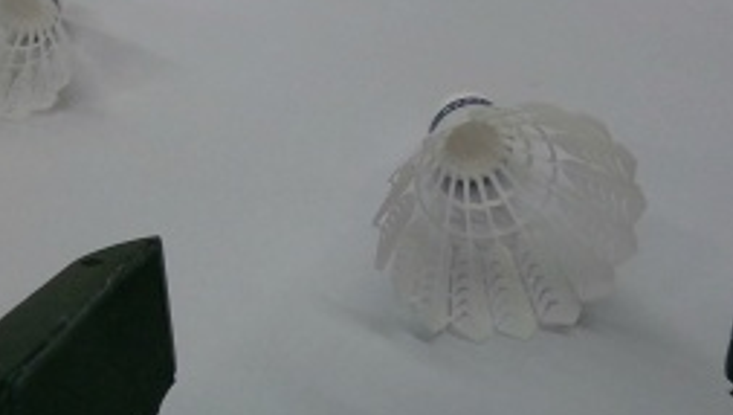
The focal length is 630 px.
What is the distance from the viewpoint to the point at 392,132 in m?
0.223

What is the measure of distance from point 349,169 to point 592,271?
86 millimetres

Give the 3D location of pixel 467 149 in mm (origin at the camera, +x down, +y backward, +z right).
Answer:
(-17, -186, 30)

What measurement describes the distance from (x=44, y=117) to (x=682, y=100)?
0.237 m

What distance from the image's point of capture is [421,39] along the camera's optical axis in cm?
26.9

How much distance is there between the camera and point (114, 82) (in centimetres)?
25.4

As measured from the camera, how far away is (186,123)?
23.3cm

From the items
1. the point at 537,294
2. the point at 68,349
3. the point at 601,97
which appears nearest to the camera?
the point at 68,349

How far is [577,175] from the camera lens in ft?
0.533

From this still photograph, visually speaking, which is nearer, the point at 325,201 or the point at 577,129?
the point at 577,129

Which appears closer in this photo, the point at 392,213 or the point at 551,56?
the point at 392,213

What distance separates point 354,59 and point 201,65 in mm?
63

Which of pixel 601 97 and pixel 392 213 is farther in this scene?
pixel 601 97

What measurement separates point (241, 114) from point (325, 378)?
11.6cm

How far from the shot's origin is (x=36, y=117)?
0.240 m

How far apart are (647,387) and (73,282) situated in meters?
0.129

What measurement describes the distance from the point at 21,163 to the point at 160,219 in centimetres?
6.2

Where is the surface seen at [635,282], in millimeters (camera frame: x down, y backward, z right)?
(21, -169, 74)

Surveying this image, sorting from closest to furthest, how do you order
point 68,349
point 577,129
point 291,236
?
point 68,349
point 577,129
point 291,236

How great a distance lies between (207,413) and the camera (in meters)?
0.149

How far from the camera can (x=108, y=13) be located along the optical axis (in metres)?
0.298

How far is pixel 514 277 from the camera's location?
0.173 m

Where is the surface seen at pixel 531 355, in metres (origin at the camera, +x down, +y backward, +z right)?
(0.037, -0.155, 0.041)
